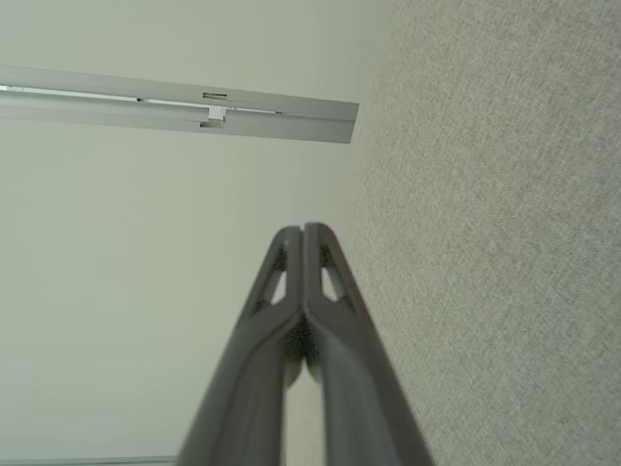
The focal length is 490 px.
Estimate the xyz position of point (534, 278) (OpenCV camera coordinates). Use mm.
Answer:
(84, 17, 190)

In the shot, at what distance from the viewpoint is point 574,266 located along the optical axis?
0.172 metres

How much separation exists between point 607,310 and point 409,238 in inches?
5.47

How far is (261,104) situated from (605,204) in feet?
2.079

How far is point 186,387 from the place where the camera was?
3.751 ft

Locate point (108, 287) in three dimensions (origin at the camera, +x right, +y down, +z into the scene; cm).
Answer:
(-38.0, 10.2, 92.0)

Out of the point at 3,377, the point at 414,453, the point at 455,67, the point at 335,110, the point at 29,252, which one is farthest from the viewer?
the point at 3,377

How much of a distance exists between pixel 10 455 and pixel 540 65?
56.70 inches

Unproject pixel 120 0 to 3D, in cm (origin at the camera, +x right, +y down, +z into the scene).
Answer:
(-25.1, -30.8, 62.0)

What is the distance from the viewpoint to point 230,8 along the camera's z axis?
645 millimetres

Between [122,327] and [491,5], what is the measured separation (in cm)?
94.6

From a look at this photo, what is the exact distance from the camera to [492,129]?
0.708 feet

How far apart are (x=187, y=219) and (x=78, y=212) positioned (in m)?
0.181

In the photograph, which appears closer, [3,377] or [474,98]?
[474,98]

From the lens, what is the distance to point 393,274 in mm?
311

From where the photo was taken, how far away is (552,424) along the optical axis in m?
0.183

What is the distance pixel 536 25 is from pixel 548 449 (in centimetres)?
15.8

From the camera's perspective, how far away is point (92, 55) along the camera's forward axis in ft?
2.158

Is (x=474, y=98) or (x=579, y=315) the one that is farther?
(x=474, y=98)

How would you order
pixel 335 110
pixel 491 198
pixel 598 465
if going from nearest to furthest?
pixel 598 465 < pixel 491 198 < pixel 335 110

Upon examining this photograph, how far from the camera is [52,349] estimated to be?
1001mm

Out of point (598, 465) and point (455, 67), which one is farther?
point (455, 67)

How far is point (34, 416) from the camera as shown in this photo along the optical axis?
112.1 centimetres
